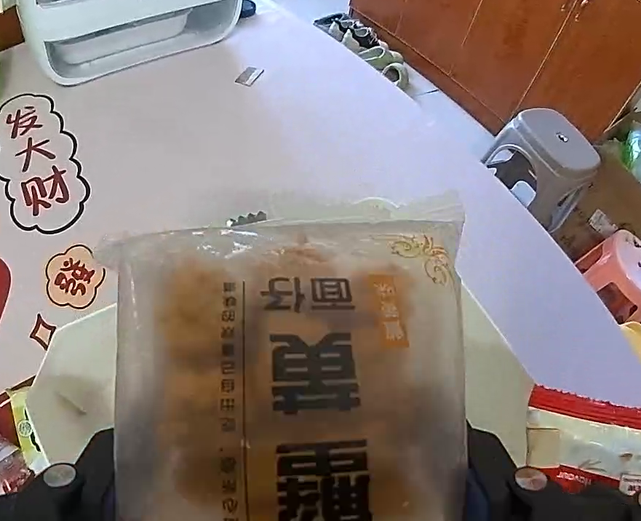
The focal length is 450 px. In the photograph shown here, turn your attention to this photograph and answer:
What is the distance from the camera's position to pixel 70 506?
6.3 centimetres

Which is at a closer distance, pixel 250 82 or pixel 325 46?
pixel 250 82

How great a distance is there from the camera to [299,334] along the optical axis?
8.6cm

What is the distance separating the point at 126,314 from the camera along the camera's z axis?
0.09m

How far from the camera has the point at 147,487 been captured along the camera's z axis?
6.9 cm

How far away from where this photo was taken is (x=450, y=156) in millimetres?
462

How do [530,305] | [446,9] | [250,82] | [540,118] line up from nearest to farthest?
[530,305]
[250,82]
[540,118]
[446,9]

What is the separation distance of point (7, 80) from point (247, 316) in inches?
21.00

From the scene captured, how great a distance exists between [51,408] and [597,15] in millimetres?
1735

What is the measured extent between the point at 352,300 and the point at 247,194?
300mm

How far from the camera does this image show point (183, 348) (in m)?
0.08

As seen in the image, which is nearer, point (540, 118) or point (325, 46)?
point (325, 46)

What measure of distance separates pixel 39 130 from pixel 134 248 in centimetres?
38.7

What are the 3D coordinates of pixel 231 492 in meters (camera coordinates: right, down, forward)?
(-0.015, 0.041, 0.071)

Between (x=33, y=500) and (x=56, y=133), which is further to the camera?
(x=56, y=133)

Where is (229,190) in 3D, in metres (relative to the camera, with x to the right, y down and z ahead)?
(-0.077, -0.060, 0.375)

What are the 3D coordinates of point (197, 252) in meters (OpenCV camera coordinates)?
(-0.025, -0.002, 0.091)

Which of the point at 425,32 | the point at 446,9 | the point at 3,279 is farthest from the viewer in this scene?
the point at 425,32

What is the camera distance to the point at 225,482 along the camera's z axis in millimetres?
71

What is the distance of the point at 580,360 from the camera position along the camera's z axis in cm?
35.3

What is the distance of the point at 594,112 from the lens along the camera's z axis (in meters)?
1.35

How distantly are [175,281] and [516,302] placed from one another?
0.35 meters

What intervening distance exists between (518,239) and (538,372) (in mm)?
139
